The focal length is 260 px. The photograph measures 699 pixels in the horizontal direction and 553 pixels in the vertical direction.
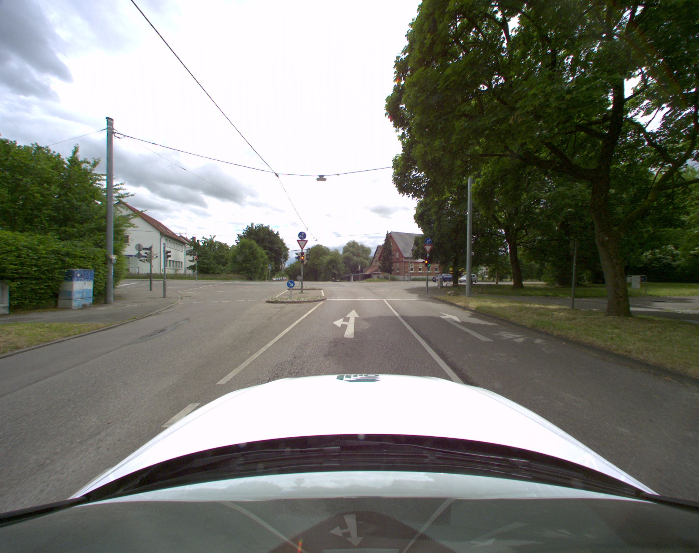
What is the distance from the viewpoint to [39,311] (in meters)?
9.64

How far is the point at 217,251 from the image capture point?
1908 inches

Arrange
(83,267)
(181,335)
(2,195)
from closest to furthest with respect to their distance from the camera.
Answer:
(181,335), (2,195), (83,267)

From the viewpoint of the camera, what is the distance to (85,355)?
4.99 metres

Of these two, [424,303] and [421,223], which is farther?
[421,223]

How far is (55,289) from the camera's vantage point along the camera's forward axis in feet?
34.1

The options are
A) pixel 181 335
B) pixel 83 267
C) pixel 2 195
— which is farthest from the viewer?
pixel 83 267

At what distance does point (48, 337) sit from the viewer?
235 inches

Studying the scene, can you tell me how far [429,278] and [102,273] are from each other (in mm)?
51120

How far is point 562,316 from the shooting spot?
8451mm

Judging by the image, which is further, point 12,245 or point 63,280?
point 63,280

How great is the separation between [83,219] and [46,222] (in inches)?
47.0

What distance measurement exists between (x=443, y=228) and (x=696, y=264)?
36965mm

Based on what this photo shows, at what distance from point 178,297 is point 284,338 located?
14891 millimetres

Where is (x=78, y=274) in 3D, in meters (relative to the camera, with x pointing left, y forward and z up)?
(11.53, 10.92, 0.02)

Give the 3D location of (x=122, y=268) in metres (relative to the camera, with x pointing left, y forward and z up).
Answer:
(13.03, 14.69, 0.34)

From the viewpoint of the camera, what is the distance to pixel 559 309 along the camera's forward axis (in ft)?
32.2

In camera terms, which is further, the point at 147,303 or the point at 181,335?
the point at 147,303

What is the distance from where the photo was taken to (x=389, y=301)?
1449 centimetres

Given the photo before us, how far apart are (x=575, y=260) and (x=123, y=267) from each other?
22.2 m

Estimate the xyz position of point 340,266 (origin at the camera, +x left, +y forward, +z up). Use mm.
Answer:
(3554, 68353, 2072)

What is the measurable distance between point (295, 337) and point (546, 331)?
641 cm

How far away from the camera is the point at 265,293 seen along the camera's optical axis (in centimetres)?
1906
